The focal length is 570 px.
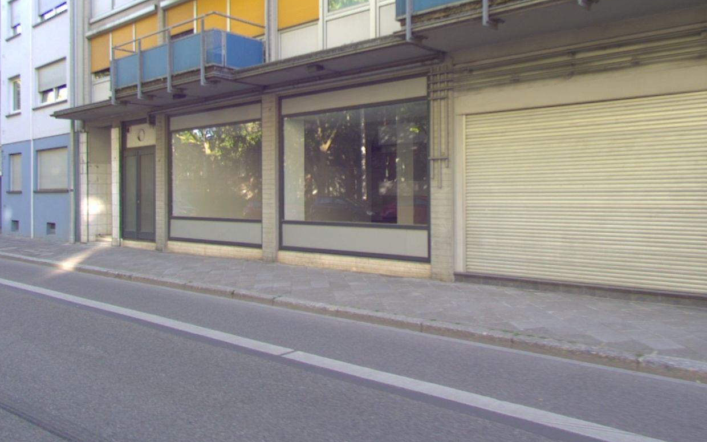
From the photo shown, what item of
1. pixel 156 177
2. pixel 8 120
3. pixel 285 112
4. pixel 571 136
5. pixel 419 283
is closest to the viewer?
pixel 571 136

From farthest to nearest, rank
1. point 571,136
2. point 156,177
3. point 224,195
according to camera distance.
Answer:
point 224,195 → point 156,177 → point 571,136

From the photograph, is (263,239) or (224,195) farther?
(224,195)

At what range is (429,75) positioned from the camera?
9119 mm

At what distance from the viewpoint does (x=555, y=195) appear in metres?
8.24

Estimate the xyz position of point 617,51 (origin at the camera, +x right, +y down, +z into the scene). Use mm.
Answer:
(3442, -2165, 7587)

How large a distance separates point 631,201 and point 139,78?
9690 millimetres

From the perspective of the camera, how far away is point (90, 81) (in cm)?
1635

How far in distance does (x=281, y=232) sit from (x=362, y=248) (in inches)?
78.5

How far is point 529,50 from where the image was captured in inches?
324

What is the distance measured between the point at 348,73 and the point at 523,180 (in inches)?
146

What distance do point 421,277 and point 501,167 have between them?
2.19m

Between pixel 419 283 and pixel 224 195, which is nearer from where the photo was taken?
pixel 419 283

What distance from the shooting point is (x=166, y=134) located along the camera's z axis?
13951 millimetres

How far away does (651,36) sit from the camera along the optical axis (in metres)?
7.24

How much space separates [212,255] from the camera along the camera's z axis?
12932 millimetres

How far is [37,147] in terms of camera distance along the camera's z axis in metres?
18.6

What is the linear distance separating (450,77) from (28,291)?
794cm

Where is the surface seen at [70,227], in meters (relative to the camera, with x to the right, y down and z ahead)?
(-8.42, 0.19, 16.46)

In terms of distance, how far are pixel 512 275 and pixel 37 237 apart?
16.4 metres

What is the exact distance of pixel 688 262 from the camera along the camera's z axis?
23.9 ft

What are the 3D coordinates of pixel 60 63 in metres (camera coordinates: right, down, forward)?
(-9.43, -4.92, 17.44)

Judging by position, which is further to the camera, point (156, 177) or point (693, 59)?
point (156, 177)
